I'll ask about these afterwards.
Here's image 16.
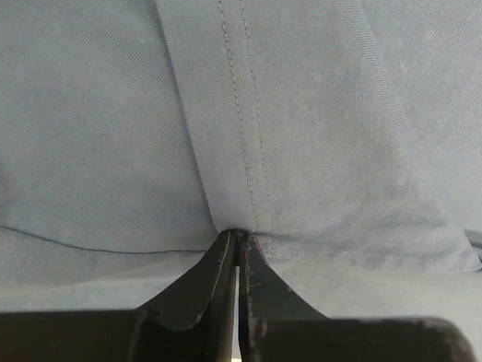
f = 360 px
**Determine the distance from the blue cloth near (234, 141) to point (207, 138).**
Straight line: 10 mm.

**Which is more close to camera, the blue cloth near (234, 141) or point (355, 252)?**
Pretty sure it's the blue cloth near (234, 141).

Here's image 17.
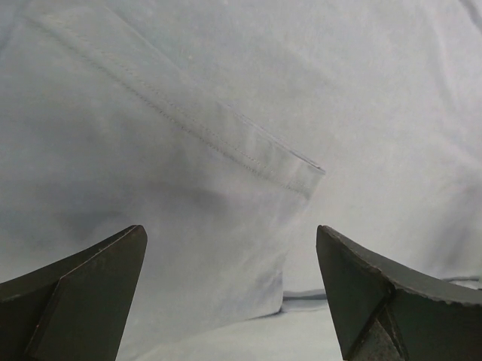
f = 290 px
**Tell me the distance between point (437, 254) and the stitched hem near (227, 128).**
329 mm

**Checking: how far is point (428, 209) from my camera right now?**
I'd estimate 316 mm.

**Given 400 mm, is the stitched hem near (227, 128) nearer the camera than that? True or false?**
true

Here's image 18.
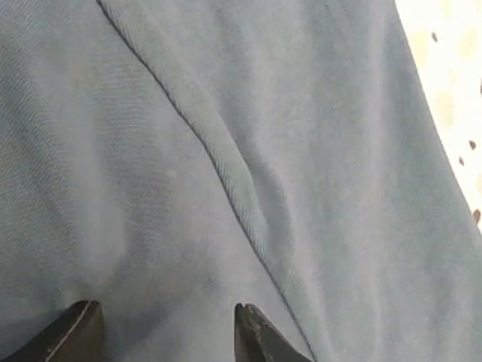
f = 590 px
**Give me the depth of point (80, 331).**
118 mm.

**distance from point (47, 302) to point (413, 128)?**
Roughly 157 mm.

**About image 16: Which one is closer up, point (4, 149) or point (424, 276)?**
Point (4, 149) sits closer.

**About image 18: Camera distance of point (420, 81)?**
About 235 mm.

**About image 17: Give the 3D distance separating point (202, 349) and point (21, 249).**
It's about 147 mm.

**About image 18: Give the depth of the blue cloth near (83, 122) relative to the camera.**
About 142 mm from the camera.

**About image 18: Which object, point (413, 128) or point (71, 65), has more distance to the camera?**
Looks like point (413, 128).

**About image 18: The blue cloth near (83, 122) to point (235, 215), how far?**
Straight line: 55 mm.

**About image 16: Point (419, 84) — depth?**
The depth is 135 mm.

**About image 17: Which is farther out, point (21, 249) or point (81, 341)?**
Point (21, 249) is more distant.

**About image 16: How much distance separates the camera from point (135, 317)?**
Approximately 34 mm.

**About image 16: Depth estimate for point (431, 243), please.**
Depth: 160 mm.

